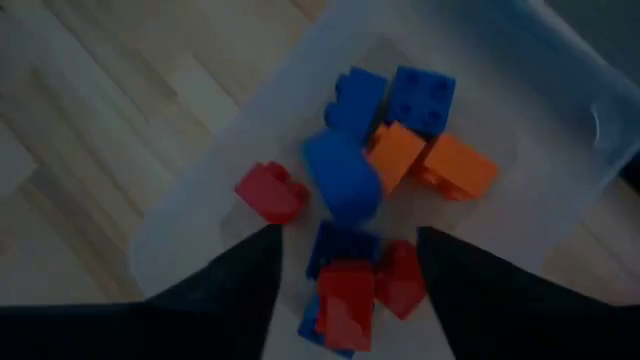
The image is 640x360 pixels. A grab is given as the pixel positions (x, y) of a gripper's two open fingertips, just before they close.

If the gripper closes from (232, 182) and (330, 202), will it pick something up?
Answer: No

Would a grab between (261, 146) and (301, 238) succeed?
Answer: Yes

